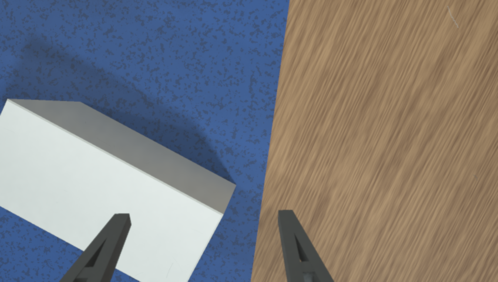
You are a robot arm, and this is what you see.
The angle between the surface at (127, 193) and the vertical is 90 degrees.
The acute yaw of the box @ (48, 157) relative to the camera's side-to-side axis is 28 degrees.
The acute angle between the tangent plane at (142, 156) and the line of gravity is 0 degrees.
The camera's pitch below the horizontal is 84 degrees.
